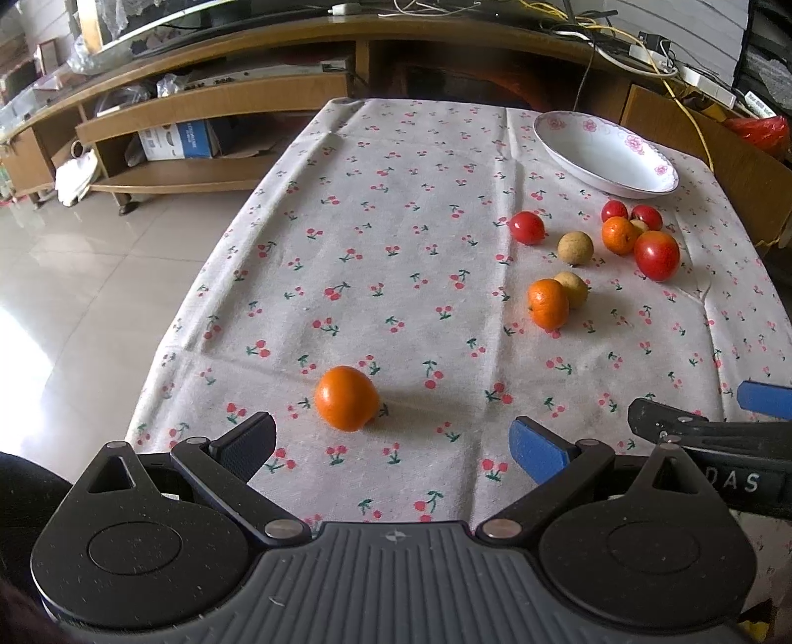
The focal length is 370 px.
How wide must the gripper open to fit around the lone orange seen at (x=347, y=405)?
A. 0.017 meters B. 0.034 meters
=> B.
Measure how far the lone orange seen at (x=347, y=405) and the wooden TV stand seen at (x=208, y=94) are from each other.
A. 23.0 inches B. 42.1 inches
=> A.
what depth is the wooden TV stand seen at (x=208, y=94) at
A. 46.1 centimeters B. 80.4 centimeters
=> A.
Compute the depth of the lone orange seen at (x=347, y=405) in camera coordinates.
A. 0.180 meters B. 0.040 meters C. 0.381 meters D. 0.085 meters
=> A.
